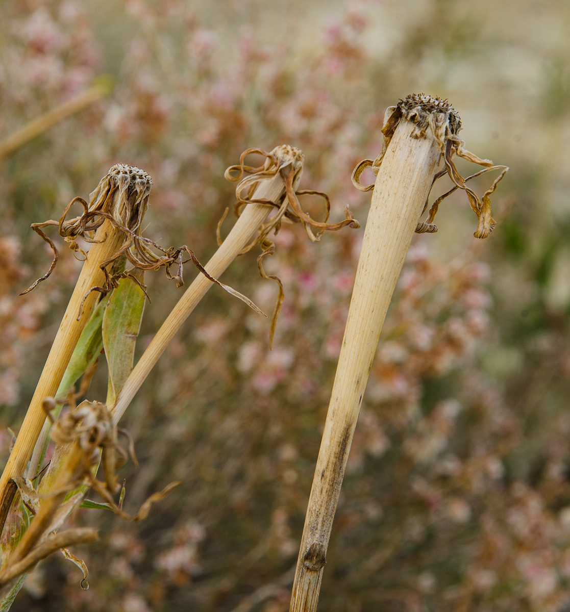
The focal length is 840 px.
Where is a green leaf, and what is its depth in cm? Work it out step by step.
Pixel: (122, 331)
Endpoints: (111, 406), (135, 270)
Size in the image = √((135 − 111)² + (406 − 270)²) = 138 px
Real size ≈ 2.4 cm
Distance from the camera = focal length × real size ÷ size in the image = 840 × 2.4 ÷ 138 = 14.6 cm
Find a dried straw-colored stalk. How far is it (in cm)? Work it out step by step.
Pixel: (237, 243)
Endpoints: (114, 419), (303, 155)
Size in the image = √((303 − 114)² + (419 − 155)²) = 325 px
Real size ≈ 5.7 cm
Distance from the camera = focal length × real size ÷ size in the image = 840 × 5.7 ÷ 325 = 14.7 cm
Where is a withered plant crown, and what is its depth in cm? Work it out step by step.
Pixel: (285, 207)
Endpoints: (272, 152), (272, 342)
Size in the image = 342 − 152 = 190 px
Real size ≈ 3.4 cm
Distance from the camera = focal length × real size ÷ size in the image = 840 × 3.4 ÷ 190 = 15.0 cm
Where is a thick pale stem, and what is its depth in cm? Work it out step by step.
Pixel: (201, 287)
Endpoints: (114, 422), (279, 174)
Size in the image = √((279 − 114)² + (422 − 174)²) = 298 px
Real size ≈ 5.2 cm
Distance from the camera = focal length × real size ÷ size in the image = 840 × 5.2 ÷ 298 = 14.7 cm
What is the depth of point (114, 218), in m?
0.142
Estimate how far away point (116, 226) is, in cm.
14.0
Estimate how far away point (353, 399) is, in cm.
13.7
